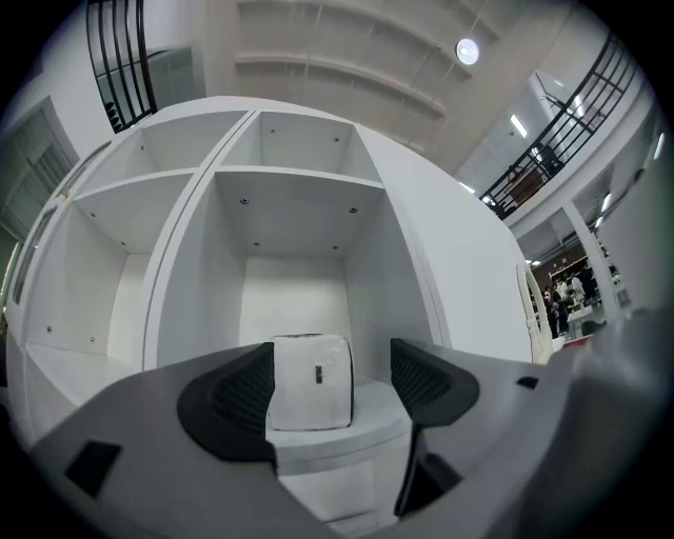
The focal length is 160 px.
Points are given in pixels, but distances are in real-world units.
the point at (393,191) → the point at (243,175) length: 22.4 cm
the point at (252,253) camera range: 36.3 cm
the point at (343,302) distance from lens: 39.1 cm
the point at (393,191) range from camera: 23.4 cm
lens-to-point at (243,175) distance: 18.3 cm
